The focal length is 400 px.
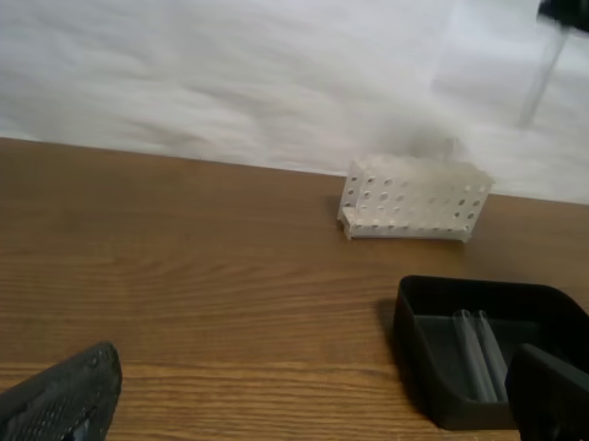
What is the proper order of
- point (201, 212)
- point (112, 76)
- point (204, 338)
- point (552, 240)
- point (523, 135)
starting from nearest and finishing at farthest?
point (204, 338) → point (201, 212) → point (112, 76) → point (552, 240) → point (523, 135)

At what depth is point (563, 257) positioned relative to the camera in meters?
0.548

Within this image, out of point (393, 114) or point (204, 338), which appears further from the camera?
point (393, 114)

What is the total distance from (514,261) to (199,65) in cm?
50.3

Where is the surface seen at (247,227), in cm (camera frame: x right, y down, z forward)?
(-5.6, 0.8, 48.5)

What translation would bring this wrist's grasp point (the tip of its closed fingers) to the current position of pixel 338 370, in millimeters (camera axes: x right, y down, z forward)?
(32, 86, 225)

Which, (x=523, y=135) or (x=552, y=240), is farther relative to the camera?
(x=523, y=135)

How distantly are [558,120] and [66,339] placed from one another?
2.476 feet

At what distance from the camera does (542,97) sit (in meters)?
0.625

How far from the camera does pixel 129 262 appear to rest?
395 mm

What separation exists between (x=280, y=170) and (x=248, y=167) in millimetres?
51

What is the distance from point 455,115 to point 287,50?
286 millimetres

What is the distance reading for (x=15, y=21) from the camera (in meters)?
0.499

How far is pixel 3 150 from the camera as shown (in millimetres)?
550

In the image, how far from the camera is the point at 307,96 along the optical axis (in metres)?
0.585

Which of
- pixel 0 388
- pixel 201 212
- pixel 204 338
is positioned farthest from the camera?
pixel 201 212

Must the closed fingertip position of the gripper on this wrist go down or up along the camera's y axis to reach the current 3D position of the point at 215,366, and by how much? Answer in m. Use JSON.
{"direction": "down", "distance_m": 0.076}

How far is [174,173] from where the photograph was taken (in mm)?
575

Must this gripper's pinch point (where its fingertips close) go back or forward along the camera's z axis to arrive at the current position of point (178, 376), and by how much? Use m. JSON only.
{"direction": "forward", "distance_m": 0.198}

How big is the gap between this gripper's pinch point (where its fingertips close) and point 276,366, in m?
0.234

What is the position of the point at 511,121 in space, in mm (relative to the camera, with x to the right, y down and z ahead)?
(359, -164, 641)

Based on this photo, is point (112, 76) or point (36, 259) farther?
point (112, 76)

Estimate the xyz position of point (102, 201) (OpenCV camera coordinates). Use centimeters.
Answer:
(-22.8, -2.3, 48.2)

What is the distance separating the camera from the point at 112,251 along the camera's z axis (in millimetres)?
404

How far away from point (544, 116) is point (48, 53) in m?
0.745

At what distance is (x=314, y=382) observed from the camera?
0.308 meters

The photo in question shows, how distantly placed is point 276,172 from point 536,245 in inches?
16.05
